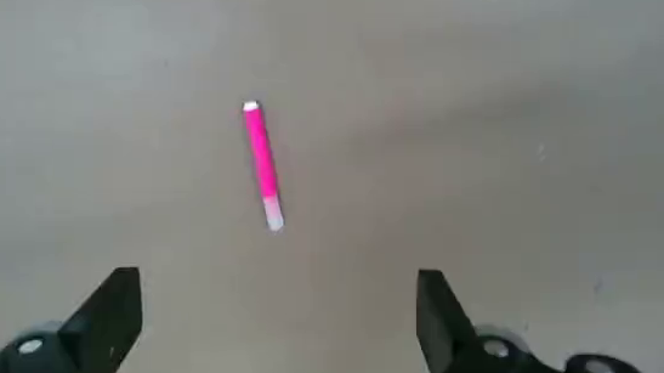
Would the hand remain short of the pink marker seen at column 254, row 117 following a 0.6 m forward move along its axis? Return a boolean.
False
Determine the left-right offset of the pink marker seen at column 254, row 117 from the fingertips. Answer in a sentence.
The lateral offset of the pink marker seen at column 254, row 117 from the gripper fingertips is 0.049 m to the left.
